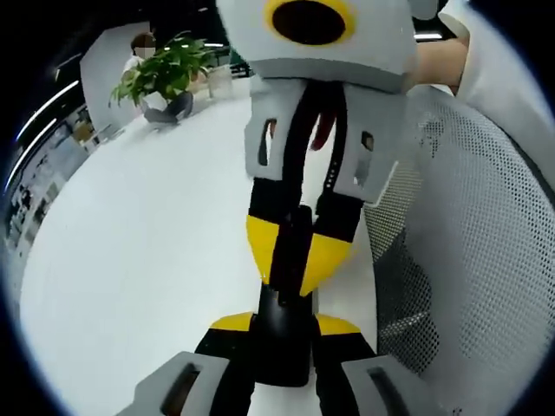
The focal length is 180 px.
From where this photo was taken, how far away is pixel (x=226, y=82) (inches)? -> 18.9 in
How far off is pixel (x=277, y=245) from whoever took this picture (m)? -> 0.113 m
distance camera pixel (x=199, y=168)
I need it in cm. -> 25.3 cm
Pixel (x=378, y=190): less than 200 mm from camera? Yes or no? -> yes
